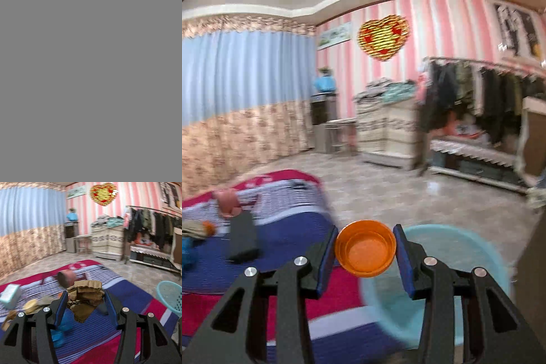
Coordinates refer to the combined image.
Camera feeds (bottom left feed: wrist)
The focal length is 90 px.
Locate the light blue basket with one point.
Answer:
[175, 297]

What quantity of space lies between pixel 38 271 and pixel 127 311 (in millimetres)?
1948

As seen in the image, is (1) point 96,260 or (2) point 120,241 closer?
(2) point 120,241

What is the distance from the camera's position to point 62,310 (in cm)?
8.0

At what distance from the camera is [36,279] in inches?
15.47

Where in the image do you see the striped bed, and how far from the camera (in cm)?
(129, 294), 32.0 cm

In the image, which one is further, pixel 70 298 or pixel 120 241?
pixel 120 241

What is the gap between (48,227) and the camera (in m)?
2.219

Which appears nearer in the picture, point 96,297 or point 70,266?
point 96,297

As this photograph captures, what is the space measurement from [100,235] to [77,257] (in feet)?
2.874

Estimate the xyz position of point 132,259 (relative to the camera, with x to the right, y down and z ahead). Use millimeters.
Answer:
(984, -324, 1948)

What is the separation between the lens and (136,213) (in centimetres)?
137.6

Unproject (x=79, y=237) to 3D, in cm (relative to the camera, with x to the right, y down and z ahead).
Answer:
(-30.2, -95.2, 223.3)

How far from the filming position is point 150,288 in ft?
3.599

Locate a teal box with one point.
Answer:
[9,294]

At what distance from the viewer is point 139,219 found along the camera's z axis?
1.394 metres

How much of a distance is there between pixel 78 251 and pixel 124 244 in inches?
57.40

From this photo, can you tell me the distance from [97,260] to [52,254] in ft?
4.904

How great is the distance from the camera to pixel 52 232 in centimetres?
237.4

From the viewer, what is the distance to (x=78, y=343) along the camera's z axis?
0.165 metres
